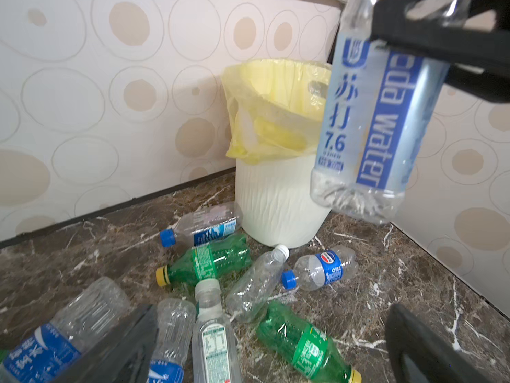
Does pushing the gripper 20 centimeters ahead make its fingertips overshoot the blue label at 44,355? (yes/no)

yes

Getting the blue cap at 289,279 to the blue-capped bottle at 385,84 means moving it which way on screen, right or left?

right

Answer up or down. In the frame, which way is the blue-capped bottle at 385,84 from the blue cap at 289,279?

up

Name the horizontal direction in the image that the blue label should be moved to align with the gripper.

right

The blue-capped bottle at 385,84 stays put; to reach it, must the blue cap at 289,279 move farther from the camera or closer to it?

closer

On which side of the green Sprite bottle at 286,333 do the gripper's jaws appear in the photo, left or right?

left

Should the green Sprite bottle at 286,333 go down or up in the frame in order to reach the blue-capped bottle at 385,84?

up

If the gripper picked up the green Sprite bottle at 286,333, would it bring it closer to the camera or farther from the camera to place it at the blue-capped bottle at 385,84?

closer

